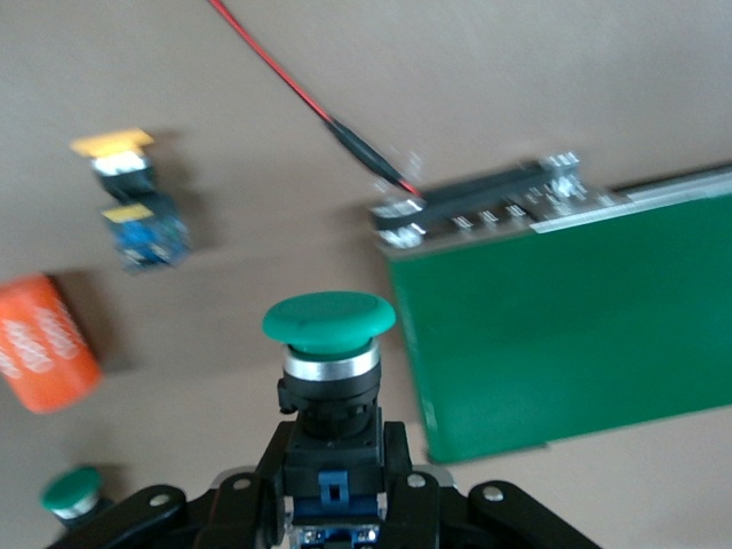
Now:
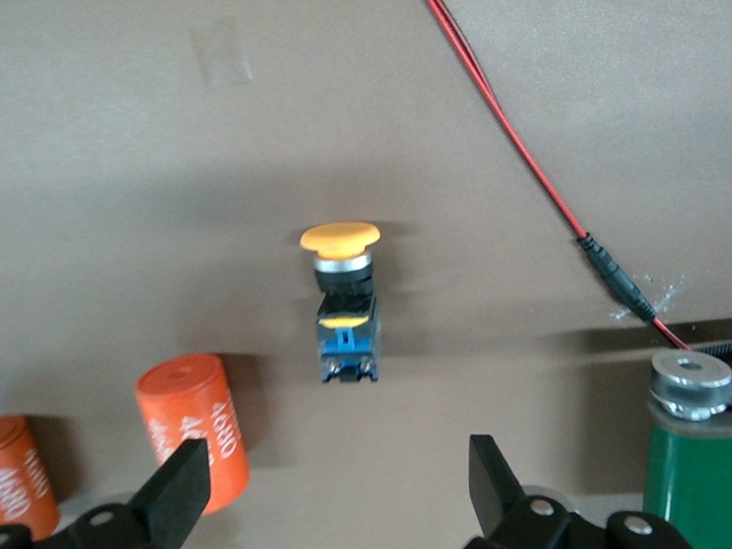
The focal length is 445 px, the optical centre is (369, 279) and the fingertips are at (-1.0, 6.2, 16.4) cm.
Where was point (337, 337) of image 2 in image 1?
[125, 230]
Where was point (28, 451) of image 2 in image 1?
out of view
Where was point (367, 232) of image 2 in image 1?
[136, 134]
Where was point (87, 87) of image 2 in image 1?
out of view
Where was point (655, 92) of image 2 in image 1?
out of view
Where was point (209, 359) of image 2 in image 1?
[37, 278]
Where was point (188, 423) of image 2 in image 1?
[15, 326]
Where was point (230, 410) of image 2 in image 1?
[63, 317]
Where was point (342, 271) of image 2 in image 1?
[122, 173]
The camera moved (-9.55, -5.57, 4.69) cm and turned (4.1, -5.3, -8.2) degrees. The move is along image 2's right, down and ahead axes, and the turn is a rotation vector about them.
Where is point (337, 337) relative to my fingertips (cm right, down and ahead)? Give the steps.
Match in image 1: (125, 230)
Lens distortion: small
Without the rotation = (125, 230) rotated by (-4.1, 5.3, 8.2) degrees = (184, 234)
Disparity in x = 184 − 337 = -153 px
Pixels from centre = 184 − 369 = -185 px
Depth = (focal length × move right − pixels from centre × move ahead) ÷ disparity = (445 × (-9.55) − (-185) × 4.69) ÷ (-153) = (-4249.75 − (-867.65)) ÷ (-153) = -3382.1 ÷ (-153) = 22.1 cm
Right of the camera = (x − centre x) × depth ÷ focal length = (337 − 369) × 22.1 ÷ 445 = -1.6 cm
Down from the camera = (y − centre y) × depth ÷ focal length = (337 − 279) × 22.1 ÷ 445 = 2.9 cm
Offset = (right, down, depth) − fingertips = (-1.6, 2.9, 22.1) − (-1.0, 6.2, 16.4) = (-0.6, -3.3, 5.7) cm
Between the fingers? no
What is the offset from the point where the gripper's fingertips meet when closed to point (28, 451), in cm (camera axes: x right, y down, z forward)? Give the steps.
Match in image 1: out of view, so can't triangulate
Depth ≈ 28.0 cm
Right of the camera ≈ -21.8 cm
Down from the camera ≈ 10.9 cm
Offset = (right, down, depth) − fingertips = (-21.8, 10.9, 28.0) − (-1.0, 6.2, 16.4) = (-20.8, 4.7, 11.6) cm
Between the fingers? no
